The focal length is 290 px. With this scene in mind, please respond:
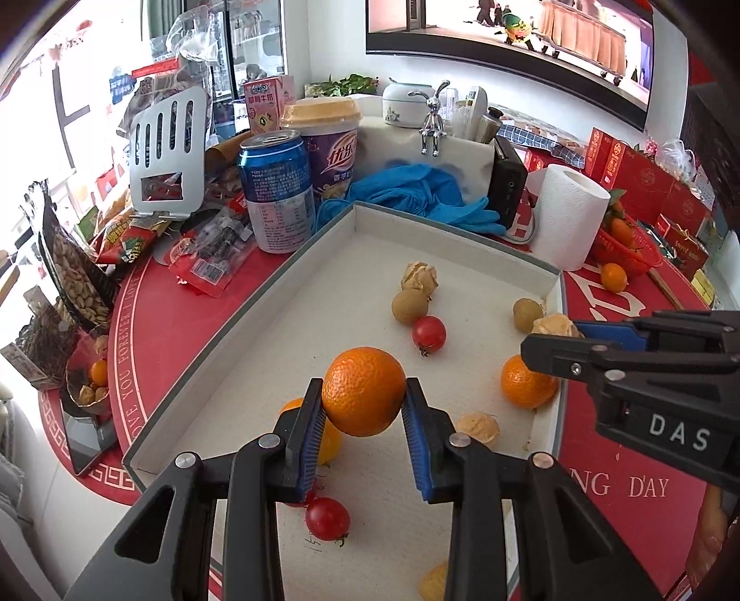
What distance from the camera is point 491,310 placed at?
8.47 inches

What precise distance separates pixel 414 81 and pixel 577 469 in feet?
6.448

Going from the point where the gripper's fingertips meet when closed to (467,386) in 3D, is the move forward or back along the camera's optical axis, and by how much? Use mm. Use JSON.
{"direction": "forward", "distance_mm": 42}

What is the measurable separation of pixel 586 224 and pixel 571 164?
4.840ft

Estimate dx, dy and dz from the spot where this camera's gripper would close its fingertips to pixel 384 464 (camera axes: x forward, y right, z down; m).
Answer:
(0.011, 0.012, 0.048)

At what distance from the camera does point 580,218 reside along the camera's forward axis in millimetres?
209

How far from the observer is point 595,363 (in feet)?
0.255

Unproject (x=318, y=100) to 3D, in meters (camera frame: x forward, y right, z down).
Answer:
(0.220, -0.044, -0.214)

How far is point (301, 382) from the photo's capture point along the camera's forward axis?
17.6 centimetres

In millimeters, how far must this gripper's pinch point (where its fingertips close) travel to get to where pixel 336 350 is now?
64

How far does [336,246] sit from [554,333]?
0.649 ft

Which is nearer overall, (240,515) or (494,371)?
(240,515)

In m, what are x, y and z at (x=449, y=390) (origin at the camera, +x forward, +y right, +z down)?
(0.172, 0.055, 0.048)

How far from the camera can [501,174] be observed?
0.825 ft

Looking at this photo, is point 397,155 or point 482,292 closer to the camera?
point 482,292

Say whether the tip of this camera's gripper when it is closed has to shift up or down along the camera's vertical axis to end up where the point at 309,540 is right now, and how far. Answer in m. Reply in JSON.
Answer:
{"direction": "down", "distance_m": 0.083}

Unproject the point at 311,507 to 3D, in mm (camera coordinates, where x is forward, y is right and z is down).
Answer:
(112, -24, 92)

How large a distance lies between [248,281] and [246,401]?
0.393ft

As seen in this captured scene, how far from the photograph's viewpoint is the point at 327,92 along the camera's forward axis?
141.2 centimetres

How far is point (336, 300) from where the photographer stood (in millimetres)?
221

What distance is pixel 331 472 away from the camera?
0.455 ft

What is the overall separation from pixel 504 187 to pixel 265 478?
0.322 m

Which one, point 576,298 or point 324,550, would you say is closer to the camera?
point 324,550

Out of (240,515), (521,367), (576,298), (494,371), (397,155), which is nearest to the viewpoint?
(240,515)

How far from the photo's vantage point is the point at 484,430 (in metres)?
0.132

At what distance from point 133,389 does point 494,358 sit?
27.9cm

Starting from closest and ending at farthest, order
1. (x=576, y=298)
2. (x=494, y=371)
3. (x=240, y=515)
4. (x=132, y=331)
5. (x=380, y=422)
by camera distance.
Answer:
1. (x=240, y=515)
2. (x=380, y=422)
3. (x=494, y=371)
4. (x=132, y=331)
5. (x=576, y=298)
